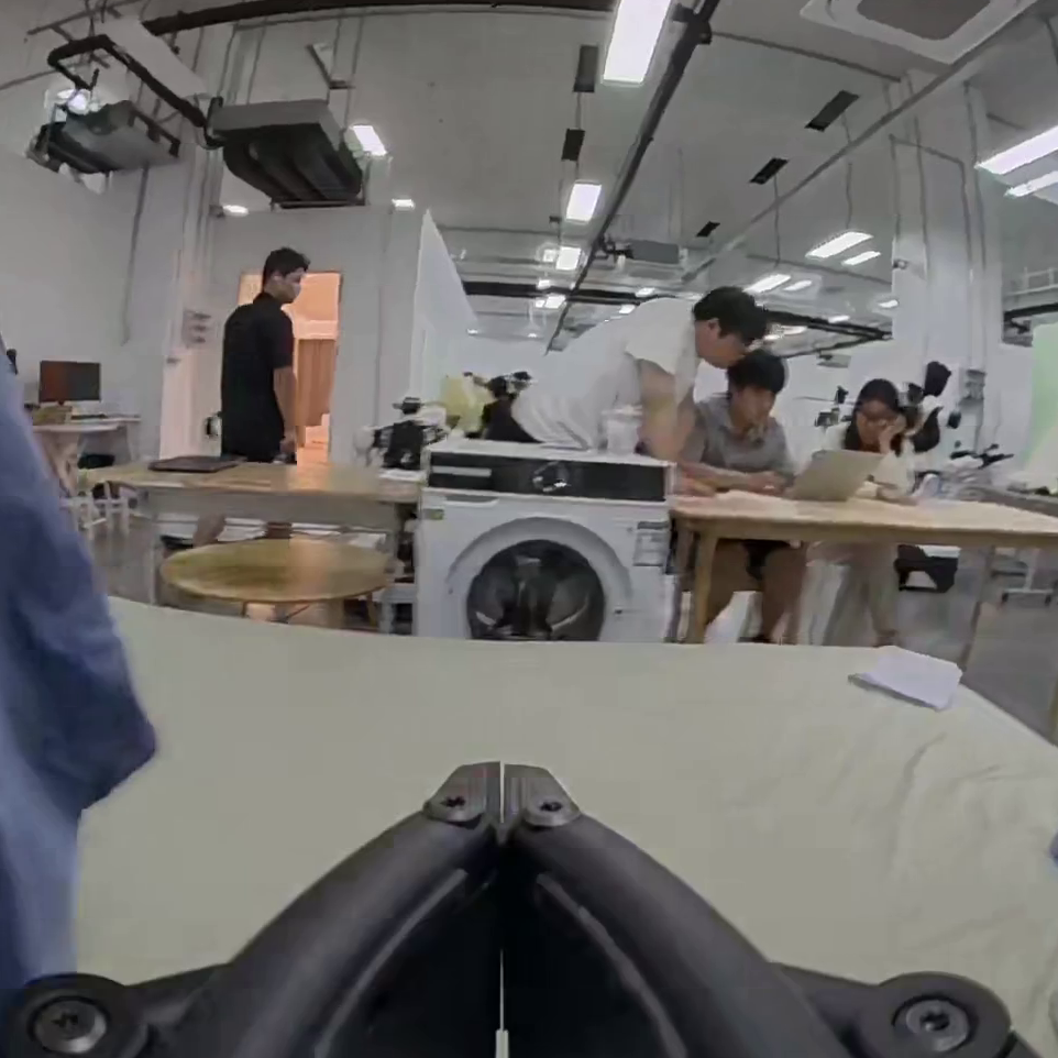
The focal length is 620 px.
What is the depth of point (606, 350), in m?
1.87
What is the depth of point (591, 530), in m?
1.45
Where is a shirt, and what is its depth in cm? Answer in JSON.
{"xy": [591, 375], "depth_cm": 189.5}
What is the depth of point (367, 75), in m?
6.34
